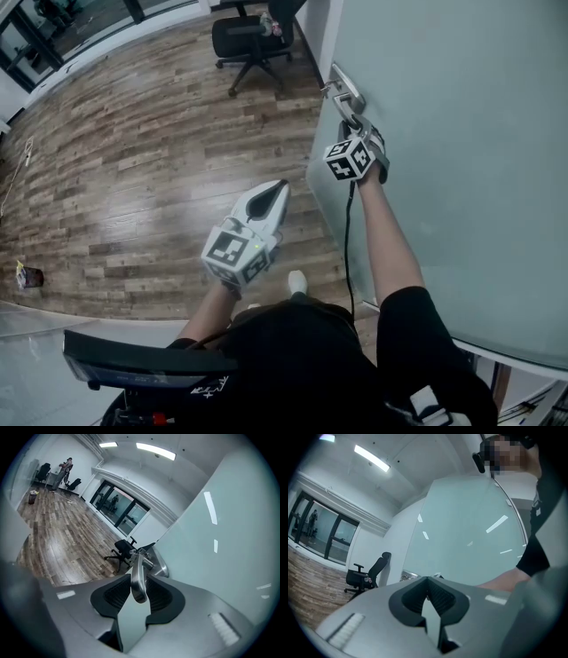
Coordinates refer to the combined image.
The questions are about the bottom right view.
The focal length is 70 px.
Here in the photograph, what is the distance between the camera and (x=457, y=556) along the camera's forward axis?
355 millimetres

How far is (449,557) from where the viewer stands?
0.372 metres

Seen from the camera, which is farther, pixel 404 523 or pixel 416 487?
pixel 416 487

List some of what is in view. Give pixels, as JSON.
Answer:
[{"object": "glass door", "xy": [471, 535]}]

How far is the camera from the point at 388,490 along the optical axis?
1887 millimetres

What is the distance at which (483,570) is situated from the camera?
10.88 inches

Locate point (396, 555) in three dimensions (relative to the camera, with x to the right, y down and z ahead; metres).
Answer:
(-0.597, 0.200, 1.172)

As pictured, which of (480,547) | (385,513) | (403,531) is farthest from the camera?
(385,513)

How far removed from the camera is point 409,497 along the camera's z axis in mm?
2158

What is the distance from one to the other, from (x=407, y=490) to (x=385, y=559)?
7.719ft

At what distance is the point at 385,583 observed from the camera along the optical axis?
1.112m

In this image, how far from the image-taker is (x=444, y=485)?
595 millimetres

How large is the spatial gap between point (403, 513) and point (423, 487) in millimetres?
1188

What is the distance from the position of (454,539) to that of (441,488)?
63.7 cm

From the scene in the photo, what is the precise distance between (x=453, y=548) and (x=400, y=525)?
58.31 inches

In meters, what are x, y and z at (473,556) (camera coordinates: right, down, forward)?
(0.251, 0.063, 0.321)

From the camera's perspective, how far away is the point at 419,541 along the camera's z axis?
0.486 meters

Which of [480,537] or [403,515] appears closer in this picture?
[480,537]
